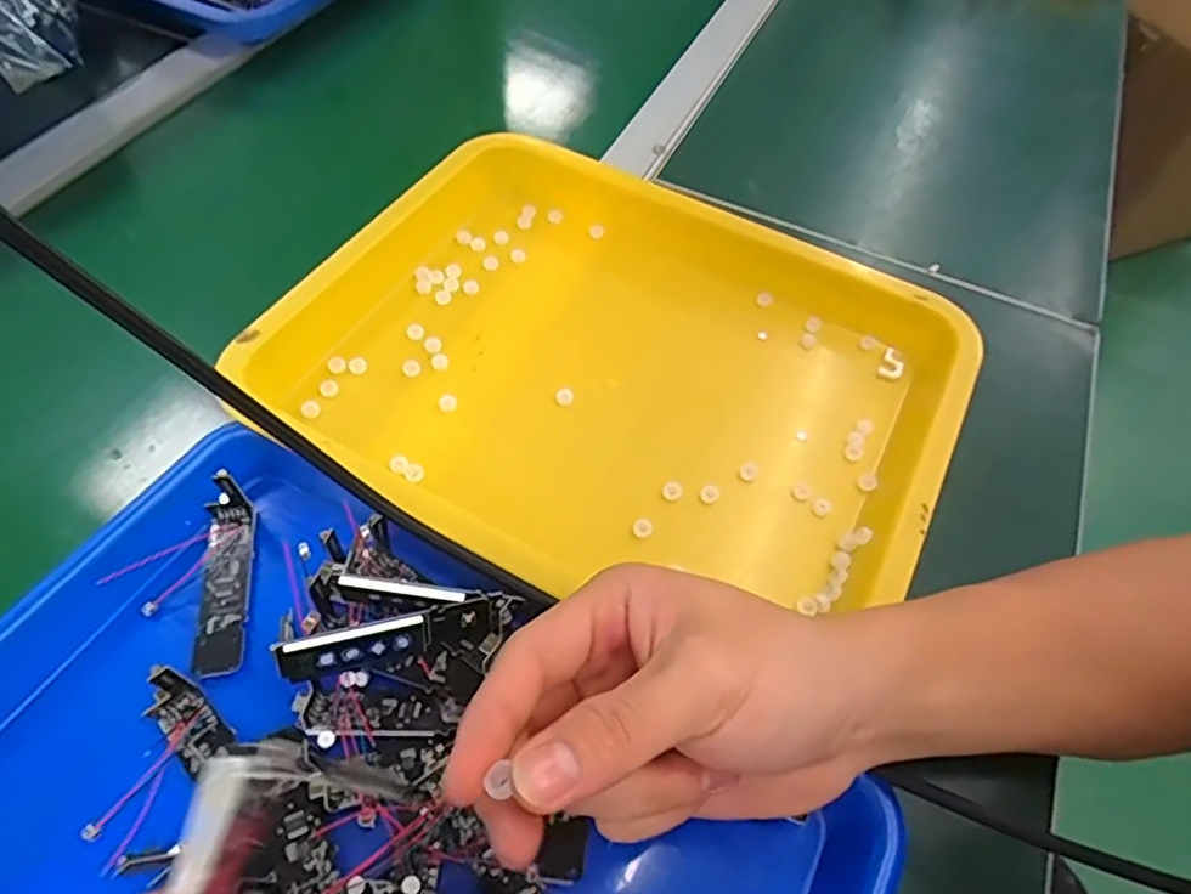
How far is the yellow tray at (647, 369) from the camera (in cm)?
38.7
